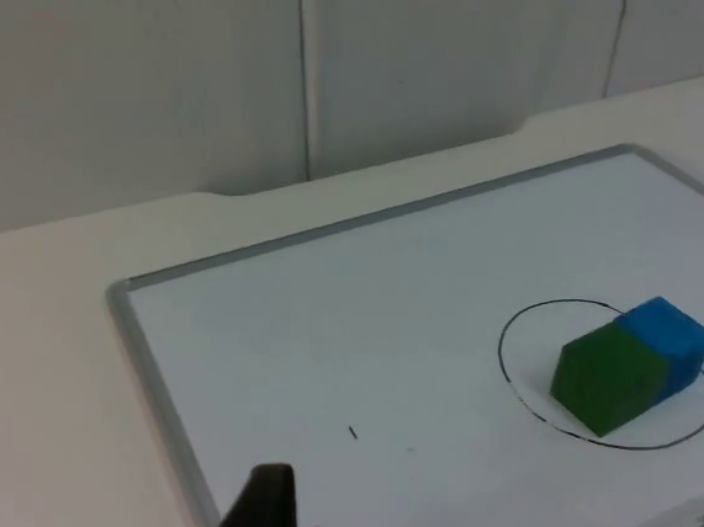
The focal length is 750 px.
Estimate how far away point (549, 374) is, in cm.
55.4
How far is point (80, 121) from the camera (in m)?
0.675
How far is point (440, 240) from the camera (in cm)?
68.9
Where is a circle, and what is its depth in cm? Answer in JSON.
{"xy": [533, 337], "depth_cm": 58.5}
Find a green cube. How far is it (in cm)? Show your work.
Pixel: (609, 378)
Edges: (570, 342), (646, 410)
Size in the image = √((646 - 570)² + (410 - 342)²) = 102 px
Real size ≈ 7.1 cm
Distance from the camera = focal length × real size / size in the image = 750 × 7.1 / 102 = 52.2 cm
